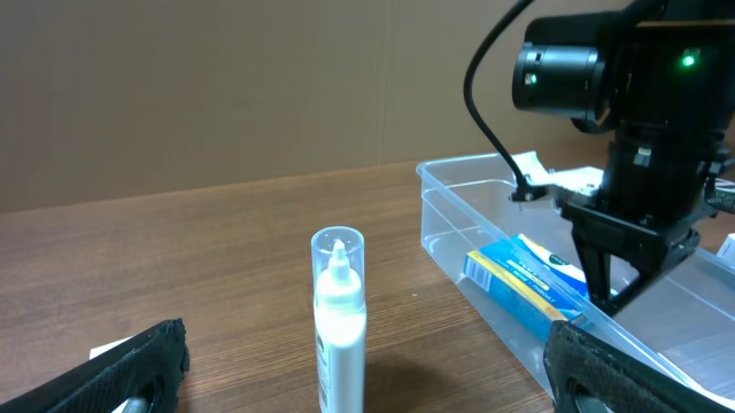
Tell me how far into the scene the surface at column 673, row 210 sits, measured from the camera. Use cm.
23.5cm
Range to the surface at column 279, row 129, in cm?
58.1cm
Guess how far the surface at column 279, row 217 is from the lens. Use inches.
19.8in
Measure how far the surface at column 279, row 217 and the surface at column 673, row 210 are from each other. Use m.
0.413m
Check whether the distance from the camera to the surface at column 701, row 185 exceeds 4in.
yes
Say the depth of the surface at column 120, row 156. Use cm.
52.2cm
